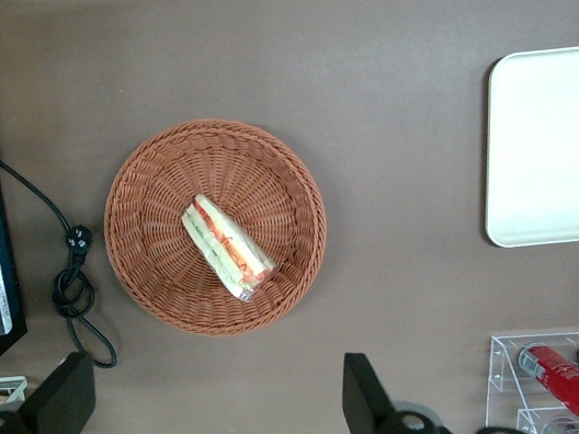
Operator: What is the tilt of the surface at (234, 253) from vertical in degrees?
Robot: 44°
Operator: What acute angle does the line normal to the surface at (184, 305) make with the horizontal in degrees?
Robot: 37°
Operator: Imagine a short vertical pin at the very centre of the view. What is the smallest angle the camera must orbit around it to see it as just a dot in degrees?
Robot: 13°
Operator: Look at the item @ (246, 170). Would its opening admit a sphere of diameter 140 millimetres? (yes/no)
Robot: yes
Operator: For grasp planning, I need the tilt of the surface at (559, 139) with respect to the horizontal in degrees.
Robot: 0°
